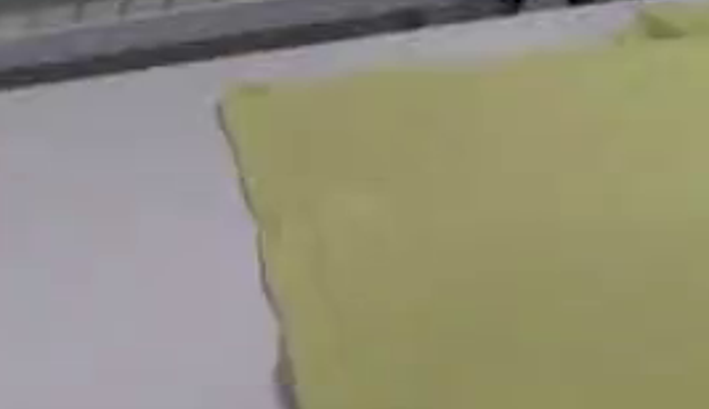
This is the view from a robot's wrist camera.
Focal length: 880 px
- Where in the image can you see the shirt? It may not be in the frame, in which case answer "none".
- (689, 243)
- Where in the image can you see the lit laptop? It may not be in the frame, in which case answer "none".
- none
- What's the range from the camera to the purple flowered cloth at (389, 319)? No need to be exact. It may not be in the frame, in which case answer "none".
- none
